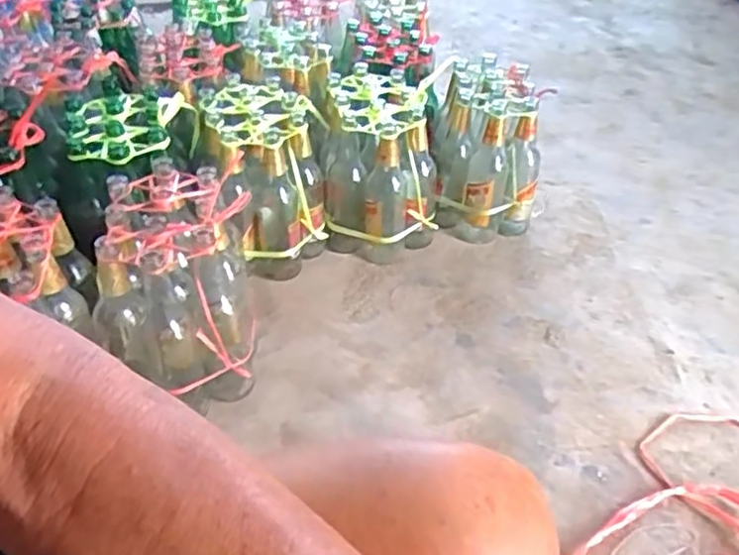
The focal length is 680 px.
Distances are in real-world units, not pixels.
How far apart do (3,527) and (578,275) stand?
110.4cm

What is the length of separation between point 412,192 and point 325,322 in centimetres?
26.5

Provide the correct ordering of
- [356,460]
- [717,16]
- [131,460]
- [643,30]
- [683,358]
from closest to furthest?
[131,460] → [356,460] → [683,358] → [643,30] → [717,16]

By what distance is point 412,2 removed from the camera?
148.2cm

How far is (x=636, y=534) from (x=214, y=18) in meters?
1.246

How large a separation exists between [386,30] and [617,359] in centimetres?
79.0

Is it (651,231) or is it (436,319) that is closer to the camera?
(436,319)

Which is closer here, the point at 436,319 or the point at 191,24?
the point at 436,319

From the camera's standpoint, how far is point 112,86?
115.0 cm

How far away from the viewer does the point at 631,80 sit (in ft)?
6.433

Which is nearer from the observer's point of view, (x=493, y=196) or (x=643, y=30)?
(x=493, y=196)

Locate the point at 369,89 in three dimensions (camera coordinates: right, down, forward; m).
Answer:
(0.001, -0.318, 1.149)

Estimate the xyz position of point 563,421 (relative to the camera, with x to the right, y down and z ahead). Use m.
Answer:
(0.277, 0.206, 0.971)

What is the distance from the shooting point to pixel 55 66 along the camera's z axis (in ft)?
3.905

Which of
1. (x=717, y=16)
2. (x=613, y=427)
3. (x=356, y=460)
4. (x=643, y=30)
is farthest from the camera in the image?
(x=717, y=16)

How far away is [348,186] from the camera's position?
3.854 feet

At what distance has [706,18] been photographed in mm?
2459

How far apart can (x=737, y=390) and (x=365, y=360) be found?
58.3 cm

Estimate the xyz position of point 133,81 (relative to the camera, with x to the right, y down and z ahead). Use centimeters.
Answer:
(-41.6, -34.5, 119.4)

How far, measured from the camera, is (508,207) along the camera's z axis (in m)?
1.236

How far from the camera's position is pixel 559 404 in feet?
3.258

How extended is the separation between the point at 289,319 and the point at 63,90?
1.764 feet

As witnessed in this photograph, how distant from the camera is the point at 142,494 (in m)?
0.236
